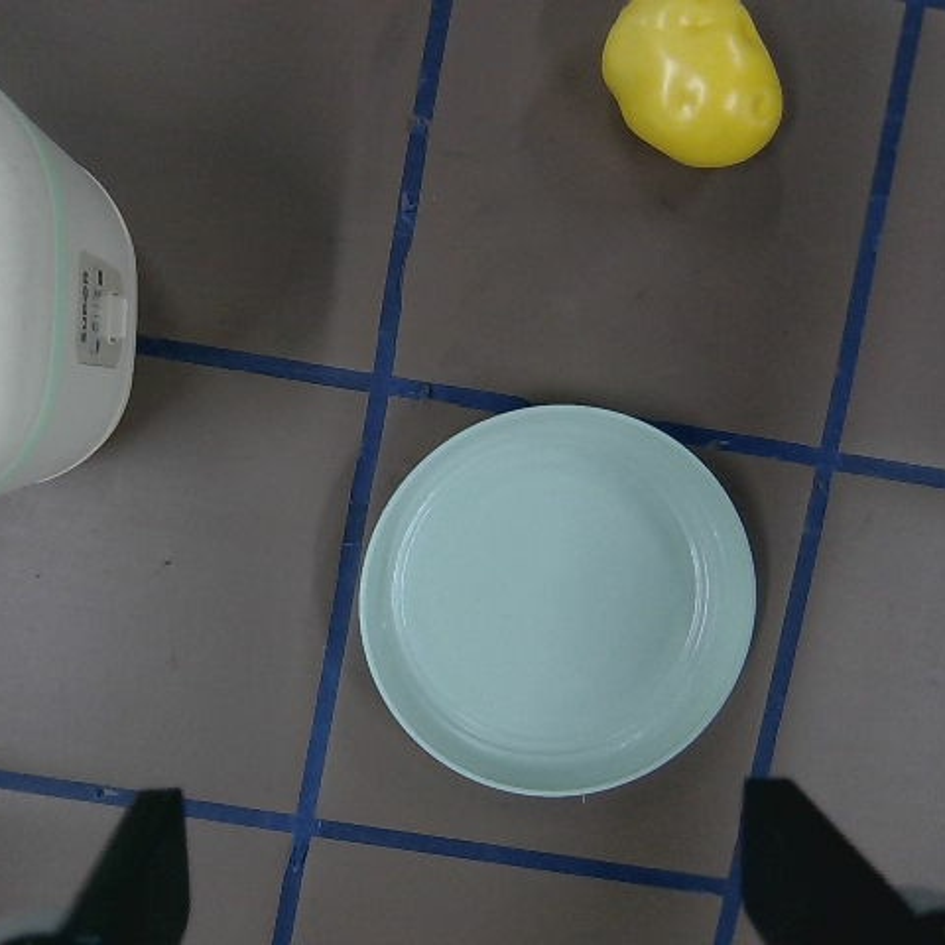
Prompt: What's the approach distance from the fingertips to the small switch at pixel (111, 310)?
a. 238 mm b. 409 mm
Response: a

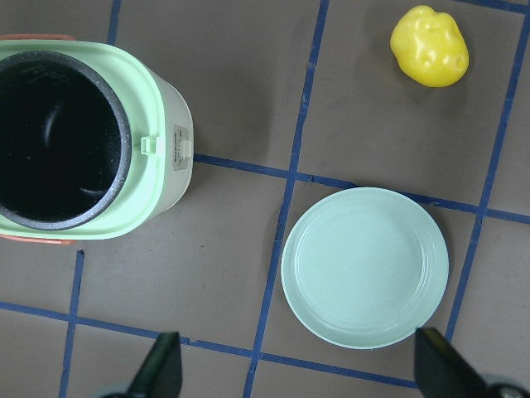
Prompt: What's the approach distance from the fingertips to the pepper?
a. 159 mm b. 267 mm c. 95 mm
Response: b

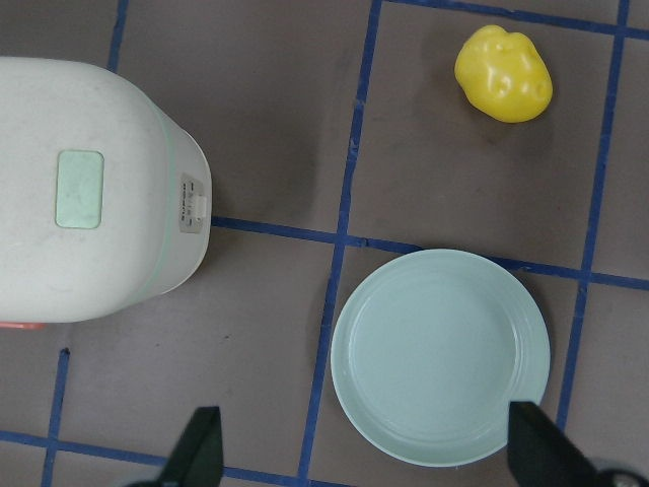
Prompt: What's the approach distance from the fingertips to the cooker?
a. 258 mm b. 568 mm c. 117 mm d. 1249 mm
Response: c

